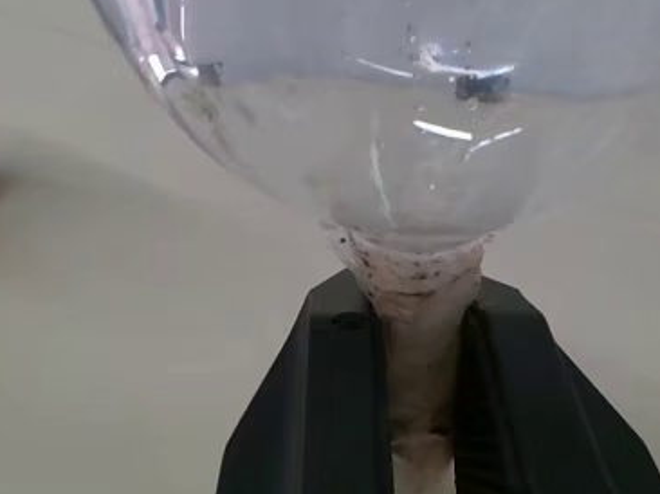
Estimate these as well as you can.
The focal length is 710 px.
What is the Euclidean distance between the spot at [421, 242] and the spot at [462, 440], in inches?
about 1 inch
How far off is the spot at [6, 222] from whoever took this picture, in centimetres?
about 25 centimetres
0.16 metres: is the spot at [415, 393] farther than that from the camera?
nope
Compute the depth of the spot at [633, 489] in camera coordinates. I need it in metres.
about 0.06 metres
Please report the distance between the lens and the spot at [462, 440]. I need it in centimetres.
about 8 centimetres
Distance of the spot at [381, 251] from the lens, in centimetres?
about 7 centimetres
